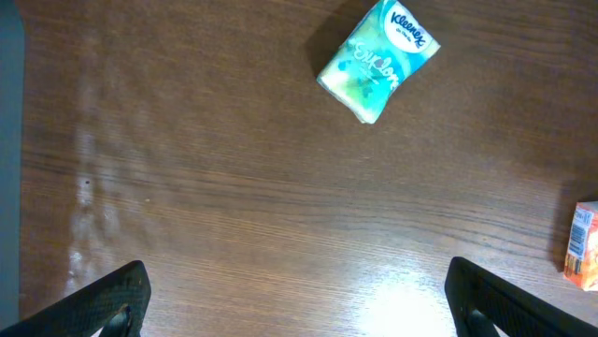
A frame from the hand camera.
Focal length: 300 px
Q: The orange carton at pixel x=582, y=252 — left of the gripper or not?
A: no
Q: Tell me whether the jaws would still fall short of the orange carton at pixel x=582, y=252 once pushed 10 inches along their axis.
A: no
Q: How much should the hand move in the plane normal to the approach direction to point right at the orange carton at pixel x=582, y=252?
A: 9.9 inches right, 4.4 inches down
